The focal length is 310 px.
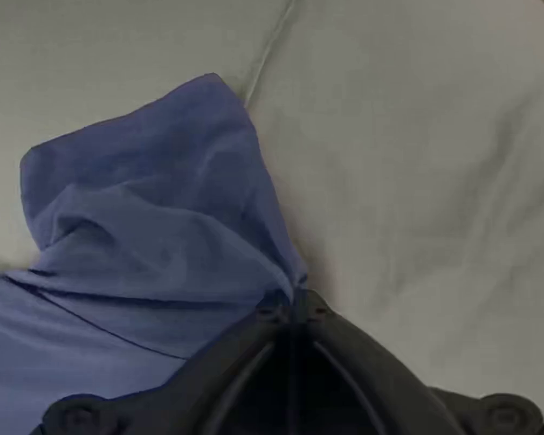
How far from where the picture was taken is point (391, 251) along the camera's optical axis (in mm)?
145

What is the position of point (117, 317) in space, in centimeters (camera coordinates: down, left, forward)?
(5.1, 7.5, 13.5)

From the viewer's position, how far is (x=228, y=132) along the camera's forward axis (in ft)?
0.500

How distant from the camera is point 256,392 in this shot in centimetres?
7.3

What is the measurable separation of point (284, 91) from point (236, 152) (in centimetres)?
6.3

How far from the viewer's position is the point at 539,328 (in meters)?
0.123

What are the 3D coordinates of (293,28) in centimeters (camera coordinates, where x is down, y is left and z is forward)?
(-14.3, -1.5, 20.2)

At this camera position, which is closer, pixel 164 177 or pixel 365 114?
pixel 164 177

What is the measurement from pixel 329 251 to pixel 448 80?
153 mm

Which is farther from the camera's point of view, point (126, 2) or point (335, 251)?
point (126, 2)

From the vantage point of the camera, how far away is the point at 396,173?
0.159 meters

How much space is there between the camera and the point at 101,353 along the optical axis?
0.131 meters

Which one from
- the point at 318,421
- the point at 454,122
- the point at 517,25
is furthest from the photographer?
the point at 517,25

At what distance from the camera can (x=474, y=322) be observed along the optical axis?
13.0cm

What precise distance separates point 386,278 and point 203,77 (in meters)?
0.149

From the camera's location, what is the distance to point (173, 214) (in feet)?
0.465

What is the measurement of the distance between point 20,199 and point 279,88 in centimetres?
18.7

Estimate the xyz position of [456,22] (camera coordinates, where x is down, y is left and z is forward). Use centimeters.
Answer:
(-17.0, -16.7, 20.2)

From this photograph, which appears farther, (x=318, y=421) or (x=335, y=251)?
(x=335, y=251)

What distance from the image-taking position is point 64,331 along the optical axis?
0.440ft

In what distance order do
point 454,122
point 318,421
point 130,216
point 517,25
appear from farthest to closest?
point 517,25
point 454,122
point 130,216
point 318,421

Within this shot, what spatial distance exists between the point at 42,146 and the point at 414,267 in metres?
0.225
